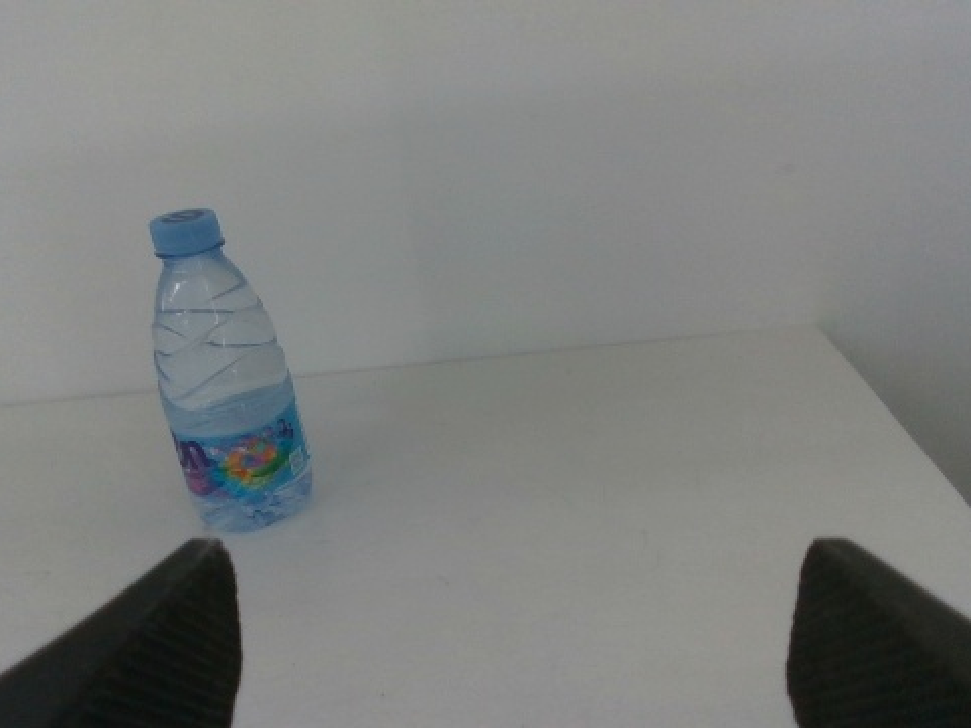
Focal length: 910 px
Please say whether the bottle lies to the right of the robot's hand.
no

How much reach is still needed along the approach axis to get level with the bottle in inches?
12.4

